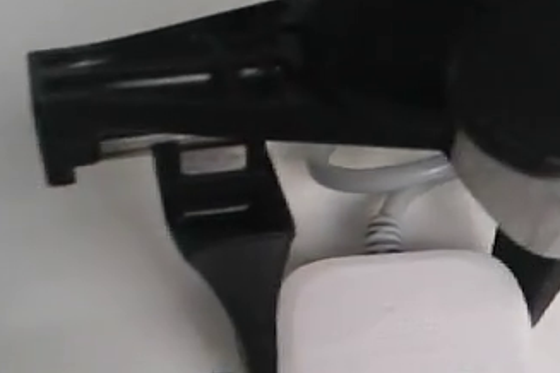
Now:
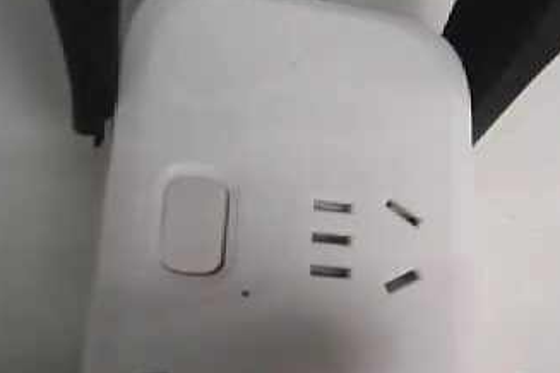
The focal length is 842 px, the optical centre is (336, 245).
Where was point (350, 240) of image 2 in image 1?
out of view
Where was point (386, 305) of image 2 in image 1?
out of view
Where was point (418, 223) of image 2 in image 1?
out of view
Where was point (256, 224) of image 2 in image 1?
out of view
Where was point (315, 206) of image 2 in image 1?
out of view
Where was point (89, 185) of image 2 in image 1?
out of view
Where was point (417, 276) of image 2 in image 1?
out of view
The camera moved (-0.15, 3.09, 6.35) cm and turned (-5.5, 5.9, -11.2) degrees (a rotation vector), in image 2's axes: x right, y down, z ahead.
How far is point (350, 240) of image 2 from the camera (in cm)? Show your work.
In image 1: out of view, so can't triangulate
Estimated depth ≈ 16.0 cm
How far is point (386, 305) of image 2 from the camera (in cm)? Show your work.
In image 1: out of view, so can't triangulate
Estimated depth ≈ 15.8 cm
